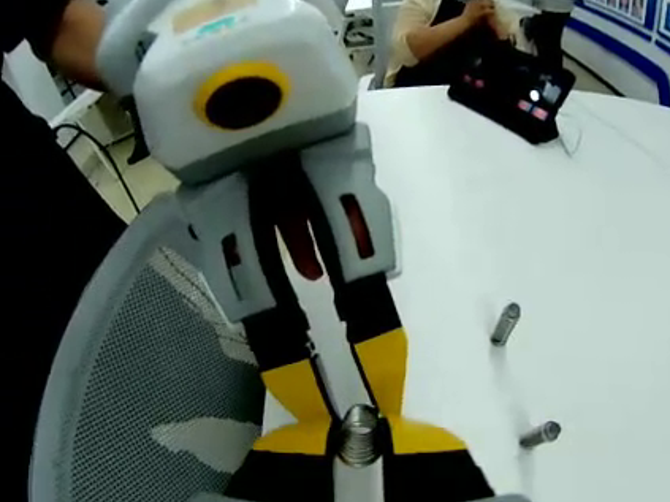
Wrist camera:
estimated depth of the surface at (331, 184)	12.8 cm
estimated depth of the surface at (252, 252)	12.7 cm
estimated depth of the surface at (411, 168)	45.3 cm
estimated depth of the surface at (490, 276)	31.8 cm
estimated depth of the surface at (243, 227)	12.8 cm
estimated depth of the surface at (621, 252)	29.3 cm
